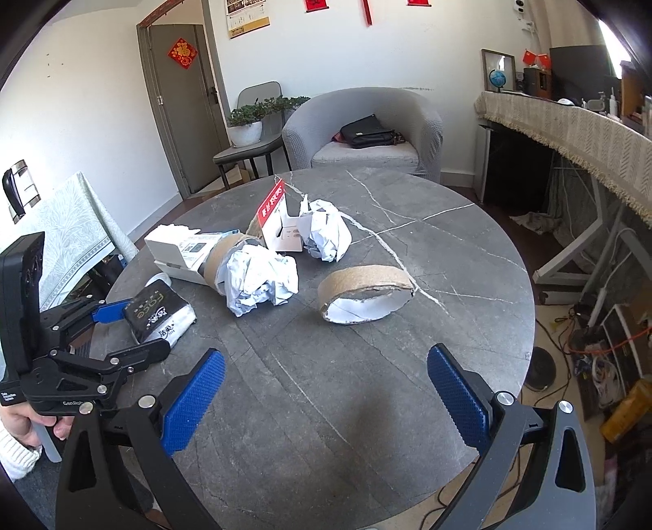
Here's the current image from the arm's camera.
Of point x=198, y=470 and point x=349, y=67, which is a longer way from the camera?
[A] point x=349, y=67
[B] point x=198, y=470
Answer:
[A]
For this image, determine the depth of point x=471, y=452.
[A] 168 mm
[B] 22 mm
[C] 86 mm
[D] 44 mm
Answer:
[C]
Can you tell me which is farther away, point x=399, y=280 or point x=260, y=92?
[A] point x=399, y=280
[B] point x=260, y=92
Answer:
[B]
Point x=468, y=253: less than 92 mm from camera?
[A] Yes
[B] No
Answer:
[B]
is point x=210, y=94 closer than 1000 mm to the camera
[A] No
[B] Yes
Answer:
[A]
From point x=260, y=92, how far is point x=349, y=67?
[A] 295 mm
[B] 608 mm
[C] 1251 mm
Answer:
[B]
How far is point x=399, y=280 located from point x=471, y=452?
[A] 220 mm
[B] 27 mm
[C] 54 mm
[D] 109 mm
Answer:
[D]
